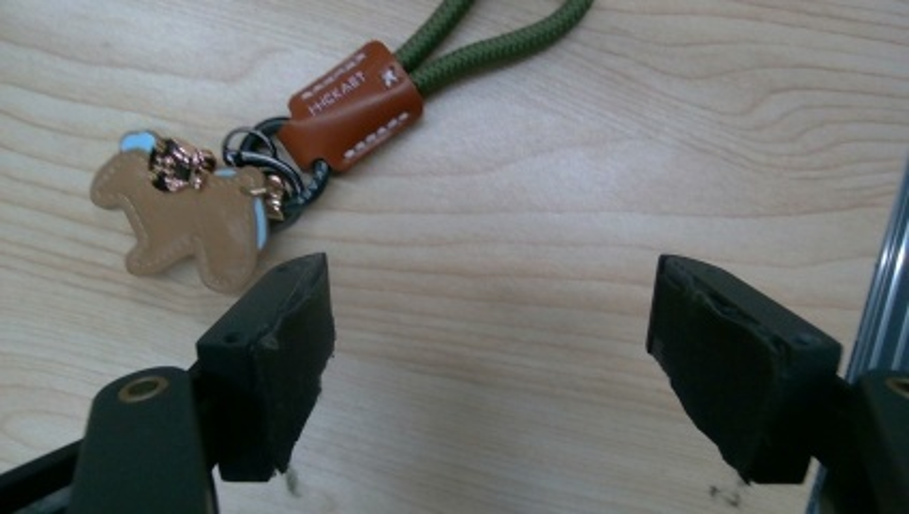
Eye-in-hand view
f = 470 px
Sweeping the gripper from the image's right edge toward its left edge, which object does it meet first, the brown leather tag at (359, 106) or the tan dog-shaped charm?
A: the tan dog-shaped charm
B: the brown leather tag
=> B
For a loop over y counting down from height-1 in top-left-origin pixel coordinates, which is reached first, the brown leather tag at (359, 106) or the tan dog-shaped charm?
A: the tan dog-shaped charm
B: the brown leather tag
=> A
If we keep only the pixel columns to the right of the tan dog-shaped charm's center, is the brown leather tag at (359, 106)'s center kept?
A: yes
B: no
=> A
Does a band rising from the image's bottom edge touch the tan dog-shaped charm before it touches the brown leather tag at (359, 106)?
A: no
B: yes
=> B
